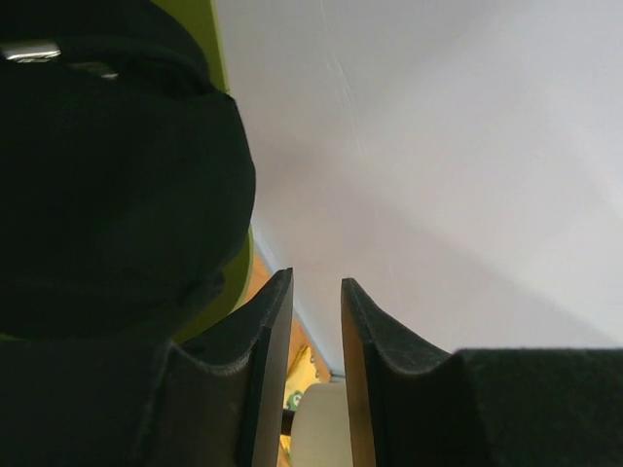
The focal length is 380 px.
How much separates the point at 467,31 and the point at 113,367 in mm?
442

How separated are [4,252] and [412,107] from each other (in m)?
0.414

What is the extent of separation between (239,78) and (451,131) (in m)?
0.275

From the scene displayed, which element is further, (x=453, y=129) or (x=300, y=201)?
(x=300, y=201)

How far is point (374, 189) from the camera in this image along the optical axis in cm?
56.0

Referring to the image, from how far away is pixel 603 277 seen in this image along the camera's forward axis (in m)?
0.564

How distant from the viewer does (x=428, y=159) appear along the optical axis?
49.7cm

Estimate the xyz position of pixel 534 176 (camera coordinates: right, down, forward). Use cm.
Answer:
(27.3, -7.6, 47.3)

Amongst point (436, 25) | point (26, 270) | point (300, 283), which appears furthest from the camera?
point (300, 283)

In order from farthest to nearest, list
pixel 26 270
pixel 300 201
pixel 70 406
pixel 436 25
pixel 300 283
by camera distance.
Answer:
pixel 300 283, pixel 300 201, pixel 436 25, pixel 26 270, pixel 70 406

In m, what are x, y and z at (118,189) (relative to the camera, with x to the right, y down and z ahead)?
(-0.097, -0.023, 0.184)

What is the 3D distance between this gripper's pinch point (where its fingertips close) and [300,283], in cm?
66.1

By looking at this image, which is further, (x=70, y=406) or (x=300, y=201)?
(x=300, y=201)

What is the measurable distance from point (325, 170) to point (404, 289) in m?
0.294

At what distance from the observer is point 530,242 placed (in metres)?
0.553

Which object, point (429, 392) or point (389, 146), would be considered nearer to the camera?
point (429, 392)

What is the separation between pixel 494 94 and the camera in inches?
16.35

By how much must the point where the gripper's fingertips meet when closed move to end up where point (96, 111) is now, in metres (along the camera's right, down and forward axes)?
(-0.101, -0.077, 0.025)

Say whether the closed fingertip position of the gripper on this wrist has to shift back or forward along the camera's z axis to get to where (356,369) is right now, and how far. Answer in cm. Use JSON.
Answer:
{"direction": "back", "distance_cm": 6.2}

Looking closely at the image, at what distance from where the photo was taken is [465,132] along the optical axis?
457 millimetres

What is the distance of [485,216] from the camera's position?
1.776 ft

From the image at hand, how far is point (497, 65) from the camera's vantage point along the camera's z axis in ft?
1.290

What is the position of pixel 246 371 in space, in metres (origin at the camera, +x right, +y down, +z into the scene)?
(-0.011, 0.022, 0.061)

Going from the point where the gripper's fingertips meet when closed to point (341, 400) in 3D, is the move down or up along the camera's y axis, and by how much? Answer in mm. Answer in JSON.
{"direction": "down", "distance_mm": 151}

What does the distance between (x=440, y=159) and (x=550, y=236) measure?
0.203m

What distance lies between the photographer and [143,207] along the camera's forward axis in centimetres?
19.3

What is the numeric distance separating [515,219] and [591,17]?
25.8 centimetres
